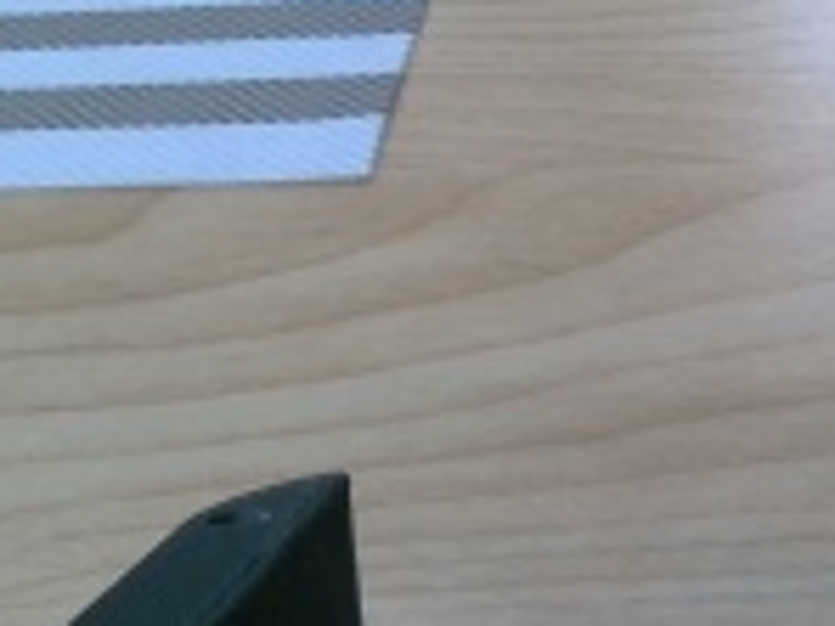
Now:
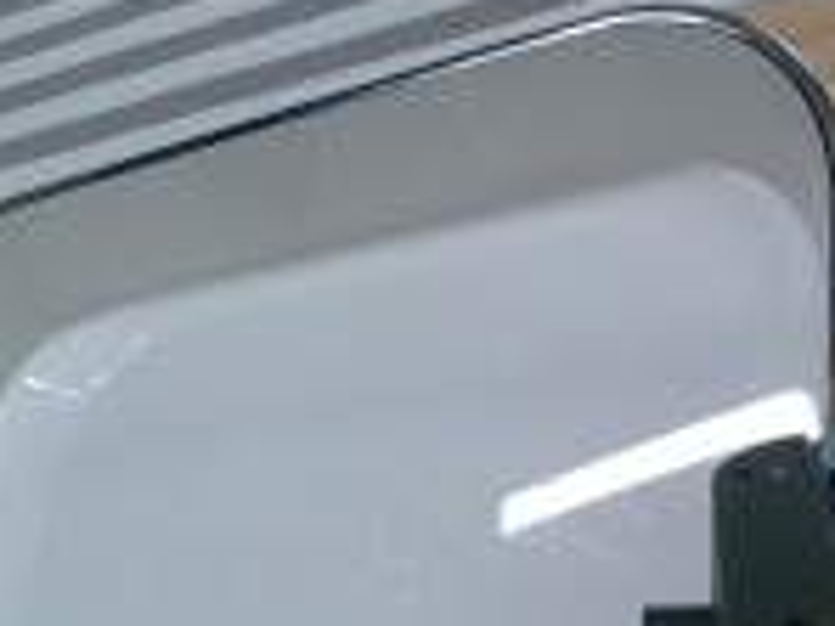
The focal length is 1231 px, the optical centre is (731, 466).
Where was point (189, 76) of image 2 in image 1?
out of view
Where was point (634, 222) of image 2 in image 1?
out of view
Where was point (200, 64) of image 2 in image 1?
out of view
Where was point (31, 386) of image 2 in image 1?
out of view
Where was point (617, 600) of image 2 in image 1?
out of view
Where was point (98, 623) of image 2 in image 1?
out of view
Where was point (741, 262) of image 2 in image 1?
out of view
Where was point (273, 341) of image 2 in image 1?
out of view
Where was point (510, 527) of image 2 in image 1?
out of view
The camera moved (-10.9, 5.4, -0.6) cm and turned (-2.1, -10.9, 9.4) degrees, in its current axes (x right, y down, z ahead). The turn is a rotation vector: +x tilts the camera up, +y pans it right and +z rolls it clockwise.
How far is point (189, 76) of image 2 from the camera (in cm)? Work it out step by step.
Same point in image 1: out of view, so can't triangulate
Depth by eye ~ 28.6 cm
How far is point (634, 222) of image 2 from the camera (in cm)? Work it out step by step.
Same point in image 1: out of view, so can't triangulate
Depth by eye ~ 17.1 cm
